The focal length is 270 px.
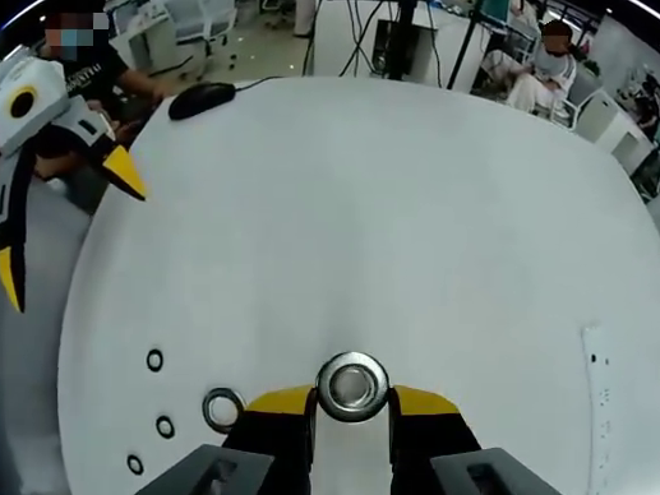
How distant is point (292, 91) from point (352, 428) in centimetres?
42.7

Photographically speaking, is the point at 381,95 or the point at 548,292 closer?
the point at 548,292

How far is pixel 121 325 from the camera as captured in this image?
0.183m

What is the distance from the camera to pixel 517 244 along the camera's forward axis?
235 mm

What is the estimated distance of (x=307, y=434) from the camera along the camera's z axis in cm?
6.7

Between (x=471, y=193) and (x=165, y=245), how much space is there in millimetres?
320

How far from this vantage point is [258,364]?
176 mm

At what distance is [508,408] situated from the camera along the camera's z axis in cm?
15.4

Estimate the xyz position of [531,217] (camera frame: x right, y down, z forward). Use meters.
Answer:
(0.237, -0.041, 0.256)

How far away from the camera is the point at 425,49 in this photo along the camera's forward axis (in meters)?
1.378

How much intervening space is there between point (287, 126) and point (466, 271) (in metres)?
0.261

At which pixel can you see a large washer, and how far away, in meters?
(352, 387), 0.122 meters

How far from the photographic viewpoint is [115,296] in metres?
0.196

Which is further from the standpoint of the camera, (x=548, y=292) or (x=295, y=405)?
(x=548, y=292)

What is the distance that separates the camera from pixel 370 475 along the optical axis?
135 mm

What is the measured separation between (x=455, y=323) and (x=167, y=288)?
0.242 metres

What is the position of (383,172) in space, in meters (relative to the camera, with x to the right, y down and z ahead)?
(0.055, -0.079, 0.273)
